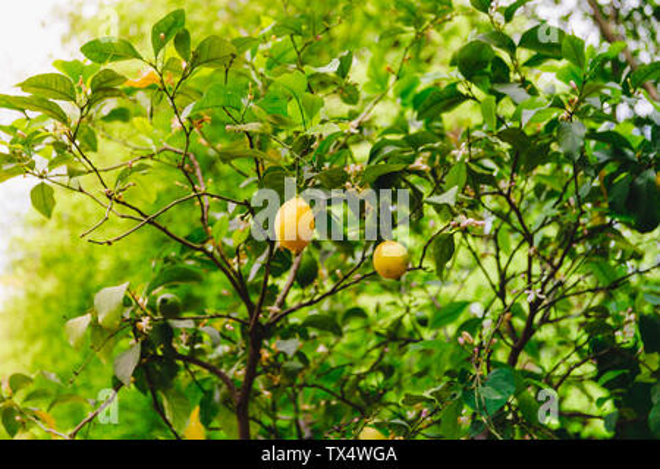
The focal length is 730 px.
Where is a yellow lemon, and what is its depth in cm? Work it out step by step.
Pixel: (294, 224)
Endpoints: (292, 251), (297, 197)
Size in the image = √((297 − 292)² + (251 − 197)²) = 54 px
True size ≈ 8.2 cm
Distance = focal length × true size ÷ size in the image = 730 × 8.2 ÷ 54 = 110.9 cm
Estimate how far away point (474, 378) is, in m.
1.195
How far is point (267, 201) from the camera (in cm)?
119.0
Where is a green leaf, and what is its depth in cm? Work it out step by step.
Pixel: (109, 50)
Endpoints: (81, 50), (141, 56)
Size in the image = √((141 − 81)² + (56 − 50)²) = 60 px
True size ≈ 9.3 cm
Distance = focal length × true size ÷ size in the image = 730 × 9.3 ÷ 60 = 113.2 cm
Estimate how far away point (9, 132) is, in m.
1.253
